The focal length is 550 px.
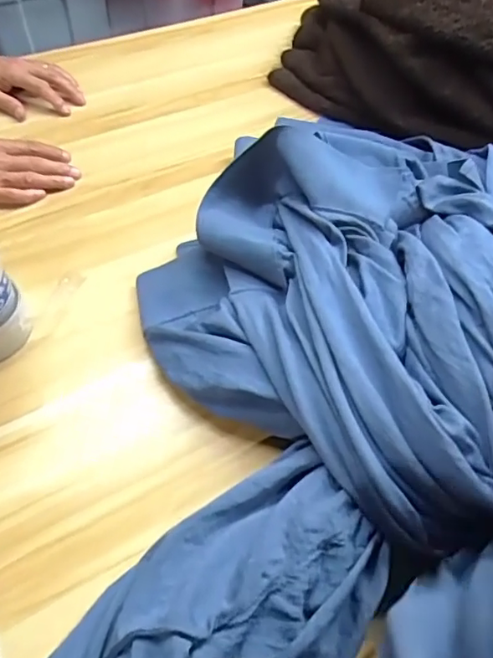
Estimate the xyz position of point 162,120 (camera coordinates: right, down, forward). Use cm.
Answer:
(-11.9, -29.6, 74.8)

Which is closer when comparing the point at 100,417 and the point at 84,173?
the point at 100,417

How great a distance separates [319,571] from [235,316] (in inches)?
8.81

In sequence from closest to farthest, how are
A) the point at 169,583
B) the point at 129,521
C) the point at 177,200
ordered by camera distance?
the point at 169,583 → the point at 129,521 → the point at 177,200

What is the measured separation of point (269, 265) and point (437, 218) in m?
0.170

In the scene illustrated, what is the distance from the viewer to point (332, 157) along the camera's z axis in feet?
1.796

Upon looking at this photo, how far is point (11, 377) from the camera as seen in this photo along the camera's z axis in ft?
1.779

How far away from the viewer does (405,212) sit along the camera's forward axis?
564 mm

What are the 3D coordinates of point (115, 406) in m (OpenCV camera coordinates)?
(-0.123, 0.070, 0.537)

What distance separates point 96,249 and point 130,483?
0.876 feet

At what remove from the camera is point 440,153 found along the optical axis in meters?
0.619

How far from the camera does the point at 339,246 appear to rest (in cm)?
51.7

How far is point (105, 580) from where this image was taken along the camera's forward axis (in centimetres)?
46.4

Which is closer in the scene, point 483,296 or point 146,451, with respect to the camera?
point 483,296

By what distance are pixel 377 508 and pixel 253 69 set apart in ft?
2.221

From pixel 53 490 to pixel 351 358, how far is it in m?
0.276

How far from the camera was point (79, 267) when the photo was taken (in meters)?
0.618

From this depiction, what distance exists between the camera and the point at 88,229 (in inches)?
25.10

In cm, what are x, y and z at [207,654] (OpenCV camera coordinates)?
(-2.4, 20.7, 38.8)

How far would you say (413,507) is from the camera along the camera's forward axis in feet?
1.368

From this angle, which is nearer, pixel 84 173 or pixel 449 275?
pixel 449 275

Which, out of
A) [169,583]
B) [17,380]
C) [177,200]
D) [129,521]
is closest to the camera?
[169,583]

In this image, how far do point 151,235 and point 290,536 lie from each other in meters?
0.377
